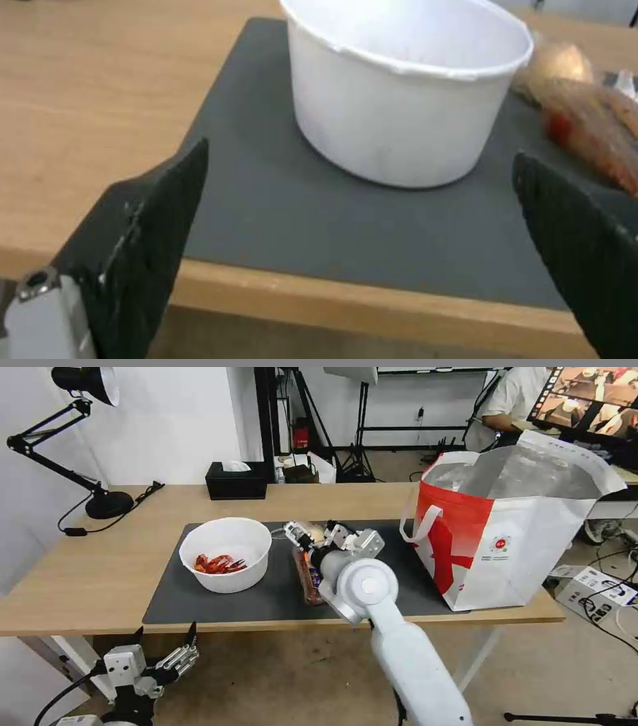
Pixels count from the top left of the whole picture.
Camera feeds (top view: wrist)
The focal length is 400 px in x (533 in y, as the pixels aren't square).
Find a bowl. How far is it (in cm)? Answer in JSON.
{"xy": [402, 74], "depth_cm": 28.0}
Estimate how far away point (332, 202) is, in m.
0.317
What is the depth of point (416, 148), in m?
0.319
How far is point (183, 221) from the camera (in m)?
0.110
